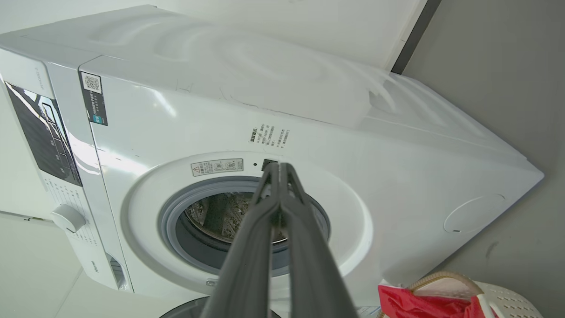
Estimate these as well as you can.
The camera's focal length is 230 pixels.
I want to know how far the spot at (x=281, y=60) is from the camera. A rough figure will do. Answer: Around 497 millimetres.
What's the z-distance of the spot at (x=60, y=60) from the camera? A rough figure will do. Answer: Roughly 241 millimetres from the viewpoint.
How far from the camera would you say the spot at (x=364, y=118) is? A rough figure will do. Answer: 340 millimetres, roughly.
Out of the spot at (x=530, y=221) and the spot at (x=27, y=289), which one is the farther away? Answer: The farther one is the spot at (x=27, y=289).
Judging from the image, how far is the spot at (x=378, y=143) from the spot at (x=364, y=118)? A rough figure will do. Answer: Roughly 47 millimetres in a straight line.
